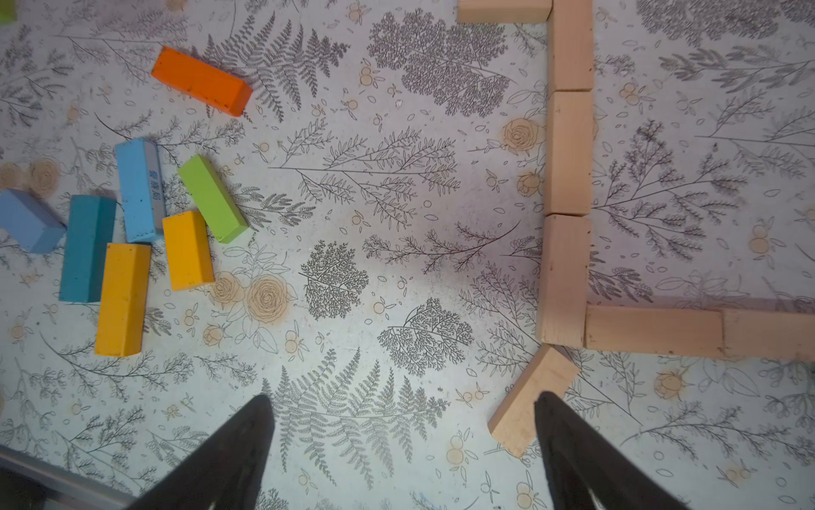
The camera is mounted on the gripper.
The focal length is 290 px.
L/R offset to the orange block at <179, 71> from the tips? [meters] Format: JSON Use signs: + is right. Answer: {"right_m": -0.206}
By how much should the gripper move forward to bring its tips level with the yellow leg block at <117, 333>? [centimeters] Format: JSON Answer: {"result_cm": 12.5}
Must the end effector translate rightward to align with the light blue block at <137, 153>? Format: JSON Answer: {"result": false}
